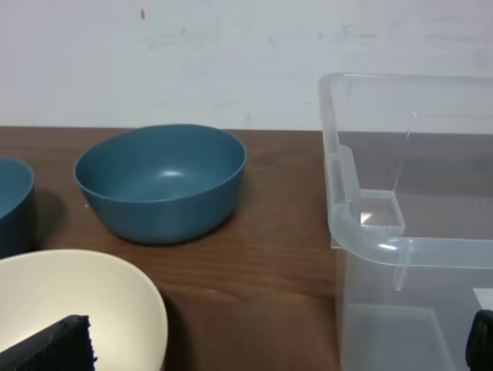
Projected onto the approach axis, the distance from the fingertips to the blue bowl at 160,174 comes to 36.5 centimeters.
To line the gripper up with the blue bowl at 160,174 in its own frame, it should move 13.3 centimeters left and 11.6 centimeters down.
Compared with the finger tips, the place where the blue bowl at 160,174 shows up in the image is higher.
